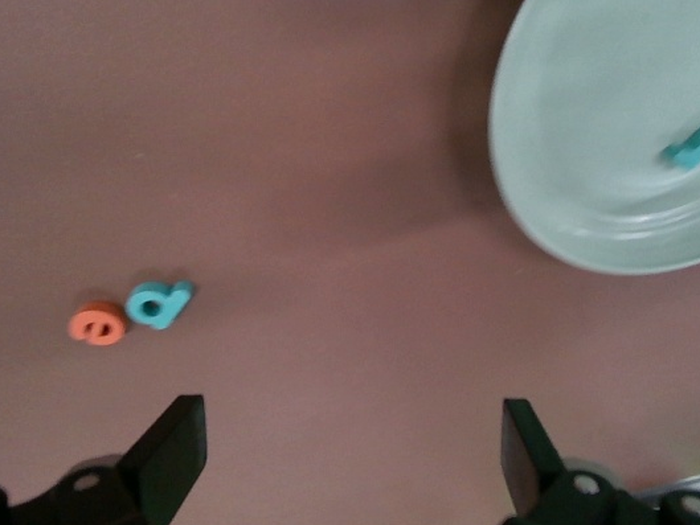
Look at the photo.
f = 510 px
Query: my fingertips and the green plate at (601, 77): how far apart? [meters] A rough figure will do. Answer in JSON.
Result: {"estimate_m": 0.18}
